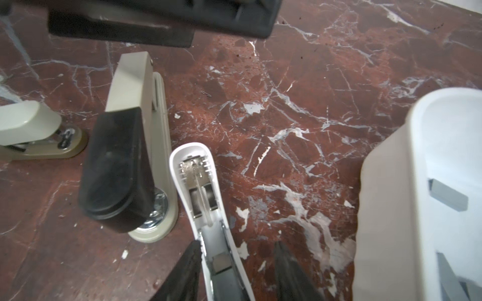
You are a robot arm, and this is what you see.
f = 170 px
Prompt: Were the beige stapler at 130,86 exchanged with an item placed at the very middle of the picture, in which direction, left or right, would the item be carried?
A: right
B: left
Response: B: left

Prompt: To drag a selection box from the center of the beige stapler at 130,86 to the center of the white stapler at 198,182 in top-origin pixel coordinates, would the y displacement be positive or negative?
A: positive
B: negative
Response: A: positive

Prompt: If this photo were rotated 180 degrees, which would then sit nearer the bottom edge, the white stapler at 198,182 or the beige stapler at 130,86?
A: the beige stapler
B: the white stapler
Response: A: the beige stapler

